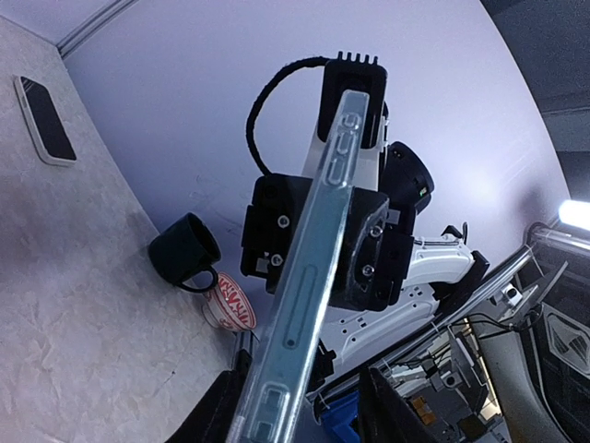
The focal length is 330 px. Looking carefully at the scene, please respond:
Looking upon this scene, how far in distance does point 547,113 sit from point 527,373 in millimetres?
3787

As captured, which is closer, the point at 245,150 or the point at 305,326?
the point at 305,326

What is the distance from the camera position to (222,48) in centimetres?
58.6

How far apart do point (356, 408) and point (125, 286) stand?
1.915ft

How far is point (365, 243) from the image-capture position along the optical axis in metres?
0.162

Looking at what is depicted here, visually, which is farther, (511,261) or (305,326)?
(511,261)

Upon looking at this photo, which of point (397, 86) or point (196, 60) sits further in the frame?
point (397, 86)

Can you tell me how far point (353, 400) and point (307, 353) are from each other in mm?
746

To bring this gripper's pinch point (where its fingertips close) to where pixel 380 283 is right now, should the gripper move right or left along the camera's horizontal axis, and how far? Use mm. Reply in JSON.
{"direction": "right", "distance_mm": 48}

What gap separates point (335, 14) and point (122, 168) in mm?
551

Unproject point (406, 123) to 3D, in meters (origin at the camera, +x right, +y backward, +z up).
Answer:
(0.233, -0.642, 0.209)

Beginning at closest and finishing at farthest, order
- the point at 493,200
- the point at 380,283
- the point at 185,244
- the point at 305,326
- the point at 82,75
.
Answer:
the point at 305,326 < the point at 380,283 < the point at 185,244 < the point at 82,75 < the point at 493,200

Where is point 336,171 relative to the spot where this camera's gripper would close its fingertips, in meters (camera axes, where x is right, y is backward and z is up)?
(0.011, -0.004, 0.066)

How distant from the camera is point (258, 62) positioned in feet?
1.959

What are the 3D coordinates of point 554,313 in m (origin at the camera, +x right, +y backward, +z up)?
(2.959, -2.806, -1.043)

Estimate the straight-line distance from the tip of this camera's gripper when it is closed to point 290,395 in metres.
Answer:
0.035

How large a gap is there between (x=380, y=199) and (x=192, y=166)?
0.526 m

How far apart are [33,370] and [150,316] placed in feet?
0.683

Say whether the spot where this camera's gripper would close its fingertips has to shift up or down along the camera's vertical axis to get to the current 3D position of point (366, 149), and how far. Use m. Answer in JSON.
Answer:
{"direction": "up", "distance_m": 0.092}

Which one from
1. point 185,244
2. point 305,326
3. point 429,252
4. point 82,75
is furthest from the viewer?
point 82,75

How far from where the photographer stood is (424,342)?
70.3 cm

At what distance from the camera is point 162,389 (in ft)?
0.991

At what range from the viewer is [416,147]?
0.652 metres

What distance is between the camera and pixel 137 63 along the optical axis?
0.573 m

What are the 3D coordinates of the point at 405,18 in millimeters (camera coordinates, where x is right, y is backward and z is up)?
(243, -602, 453)

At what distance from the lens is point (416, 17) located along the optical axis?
1.979ft

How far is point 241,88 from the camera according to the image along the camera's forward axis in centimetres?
60.3
